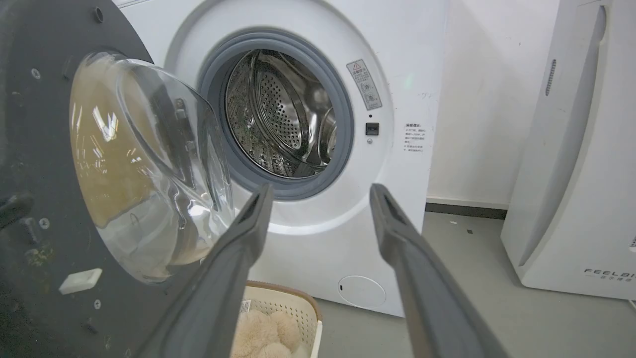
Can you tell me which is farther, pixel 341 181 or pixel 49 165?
pixel 341 181

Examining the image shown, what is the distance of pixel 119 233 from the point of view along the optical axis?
0.207 metres

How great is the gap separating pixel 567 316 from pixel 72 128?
37.41 inches

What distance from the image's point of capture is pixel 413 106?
1.191 ft

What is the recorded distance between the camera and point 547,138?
547 millimetres

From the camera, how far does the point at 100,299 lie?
17.4 cm

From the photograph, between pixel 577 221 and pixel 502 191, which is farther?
pixel 502 191

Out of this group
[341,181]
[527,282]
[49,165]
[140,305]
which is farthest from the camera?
[527,282]

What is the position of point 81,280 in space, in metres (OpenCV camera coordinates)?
(-0.162, 0.071, 0.161)

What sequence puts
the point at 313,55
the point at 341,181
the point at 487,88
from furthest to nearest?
the point at 487,88, the point at 341,181, the point at 313,55

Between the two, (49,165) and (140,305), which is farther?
(140,305)

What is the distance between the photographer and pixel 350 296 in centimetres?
59.4

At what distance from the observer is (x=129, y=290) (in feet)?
0.683

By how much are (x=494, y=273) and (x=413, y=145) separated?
57.6 centimetres

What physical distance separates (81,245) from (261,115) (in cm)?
77.5

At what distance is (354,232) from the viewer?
1.647 ft

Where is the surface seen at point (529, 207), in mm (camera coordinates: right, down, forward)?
(545, 78, 613)

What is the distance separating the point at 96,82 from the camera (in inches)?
8.43

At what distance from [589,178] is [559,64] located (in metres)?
0.257

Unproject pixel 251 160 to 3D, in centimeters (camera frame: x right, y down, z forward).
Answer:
(-16.7, -4.3, 62.2)

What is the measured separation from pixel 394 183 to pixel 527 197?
0.464 m

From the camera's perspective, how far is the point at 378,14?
0.330 m

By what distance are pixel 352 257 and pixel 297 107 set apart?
53.3 centimetres
